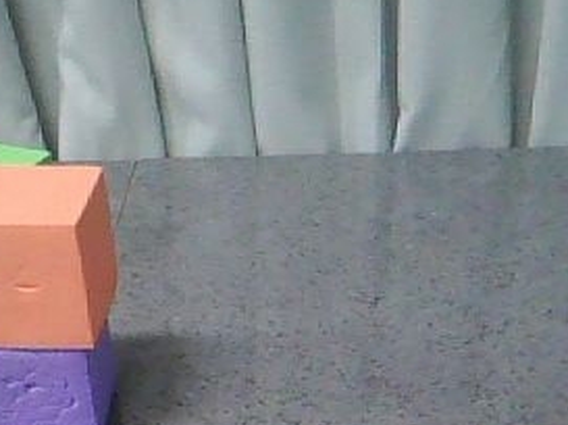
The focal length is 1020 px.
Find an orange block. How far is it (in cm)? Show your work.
Location: (26, 242)
Opposite edges: (24, 165), (24, 346)
Apparent span = 346 - 165 = 181 px
Real span ~ 8.2 cm
Distance = focal length * real span / apparent span = 1020 * 8.2 / 181 = 46.2 cm
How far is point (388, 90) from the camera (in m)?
0.759
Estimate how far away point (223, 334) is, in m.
0.572
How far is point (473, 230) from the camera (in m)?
0.664
